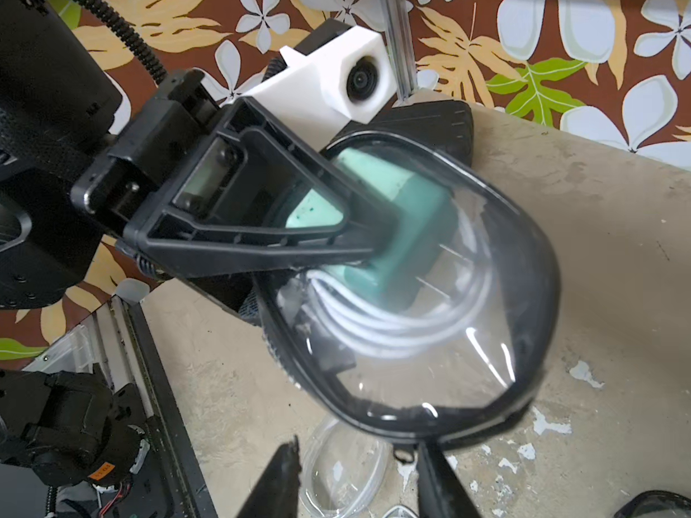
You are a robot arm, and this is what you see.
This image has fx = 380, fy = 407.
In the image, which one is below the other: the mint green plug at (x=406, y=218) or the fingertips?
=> In the image, the fingertips are below the mint green plug at (x=406, y=218).
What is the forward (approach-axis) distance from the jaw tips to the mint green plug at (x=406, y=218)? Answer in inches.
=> I'd say 1.8in.
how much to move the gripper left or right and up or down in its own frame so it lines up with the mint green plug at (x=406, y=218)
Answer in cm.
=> Go 1.5cm right and 4.4cm up.
